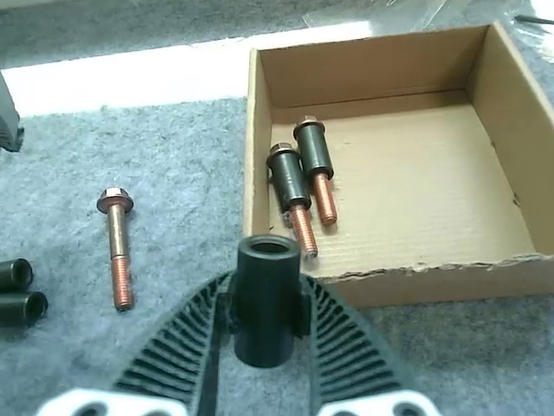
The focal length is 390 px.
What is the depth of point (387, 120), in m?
0.268
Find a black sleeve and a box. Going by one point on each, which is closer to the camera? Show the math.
Black sleeve: at (269, 261), depth ~ 10.8 cm
Box: at (381, 52), depth ~ 24.9 cm
Comparison: 10.8 < 24.9
Closer: black sleeve
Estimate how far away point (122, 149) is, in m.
0.279
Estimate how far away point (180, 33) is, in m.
0.353
